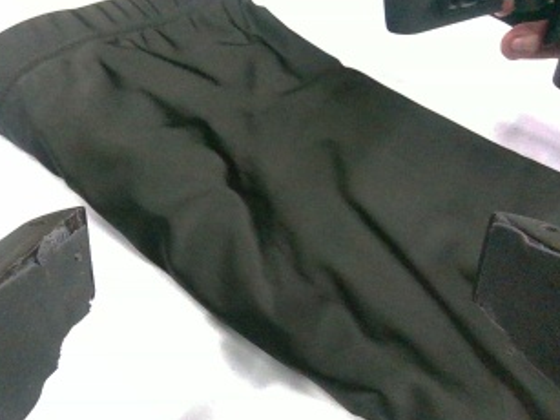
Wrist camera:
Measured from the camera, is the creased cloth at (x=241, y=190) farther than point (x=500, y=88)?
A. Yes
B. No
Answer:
B
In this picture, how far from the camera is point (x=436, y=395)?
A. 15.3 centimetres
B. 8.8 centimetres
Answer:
A
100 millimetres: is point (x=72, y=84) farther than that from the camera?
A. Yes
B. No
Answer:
A
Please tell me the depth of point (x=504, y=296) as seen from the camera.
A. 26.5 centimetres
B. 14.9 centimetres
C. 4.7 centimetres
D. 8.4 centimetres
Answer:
D
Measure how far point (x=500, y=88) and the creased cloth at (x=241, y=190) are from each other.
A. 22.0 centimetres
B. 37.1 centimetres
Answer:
A
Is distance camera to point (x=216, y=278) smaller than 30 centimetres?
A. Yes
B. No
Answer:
A
